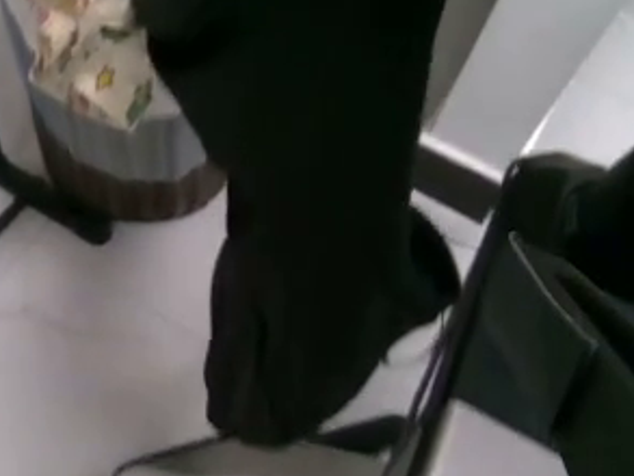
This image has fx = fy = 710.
Taking depth into account, what's the distance between the surface at (544, 195) and the surface at (148, 412) in cm?
Answer:
58.1
Guess how far the surface at (576, 9) is from the lens. I need it in cm.
Answer:
85.9
Find the distance between the surface at (22, 303) and the surface at (27, 154). I need it in cm.
Answer:
25.2
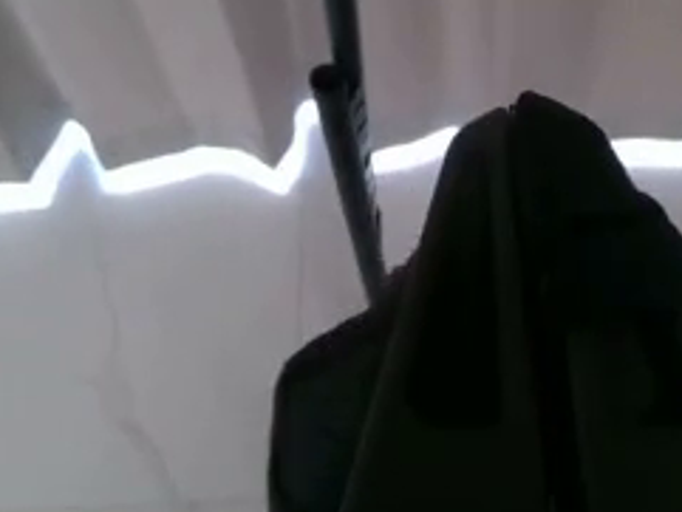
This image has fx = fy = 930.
Taking depth into account, what's the distance between the surface at (468, 91) and the surface at (595, 103) in cm?
Answer:
19.2
Guess how far the surface at (199, 454) is from the lens. I need it in cm.
Answer:
127.9
Find the distance between the surface at (315, 222) and the surface at (301, 29). I need it in cm.
Answer:
29.2
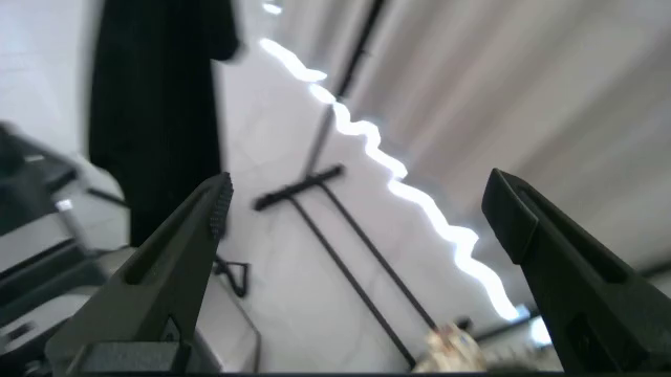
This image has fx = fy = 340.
Taking depth into account, what's the distance between the surface at (247, 66) and the surface at (261, 81) in cm?
Answer:
10.7
Guess how far the surface at (325, 78) is from the lens. I need it in cm.
Answer:
161.1
Find the distance between the surface at (535, 81) and the surface at (410, 261). I need it in cm.
Answer:
70.3
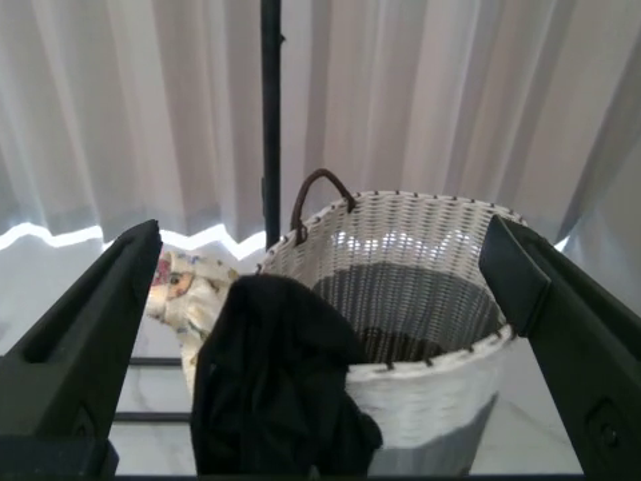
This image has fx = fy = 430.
Taking depth into account, what's the distance between the surface at (234, 238) and the surface at (146, 159) in cm?
Answer:
30.5
Guess how far the surface at (146, 159) is from the lens. I need it in cm.
Answer:
106.3
Find the distance between the surface at (473, 30) and the surface at (315, 342). I need it in cm.
Answer:
85.4
